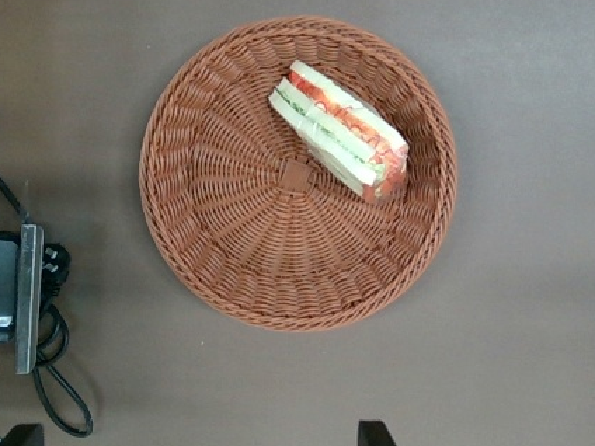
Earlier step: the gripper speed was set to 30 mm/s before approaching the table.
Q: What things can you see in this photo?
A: Wicker basket, wrapped sandwich, black cable, metal device
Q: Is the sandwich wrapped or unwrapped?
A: Wrapped in clear plastic
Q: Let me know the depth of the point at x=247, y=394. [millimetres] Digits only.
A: 614
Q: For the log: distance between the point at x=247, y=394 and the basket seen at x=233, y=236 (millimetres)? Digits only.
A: 189
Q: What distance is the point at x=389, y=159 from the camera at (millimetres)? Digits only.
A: 428
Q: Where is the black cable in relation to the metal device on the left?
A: The black cable is looped next to the metal device, hanging below it.
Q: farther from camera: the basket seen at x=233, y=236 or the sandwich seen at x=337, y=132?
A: basket
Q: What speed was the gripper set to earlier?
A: 30 mm/s
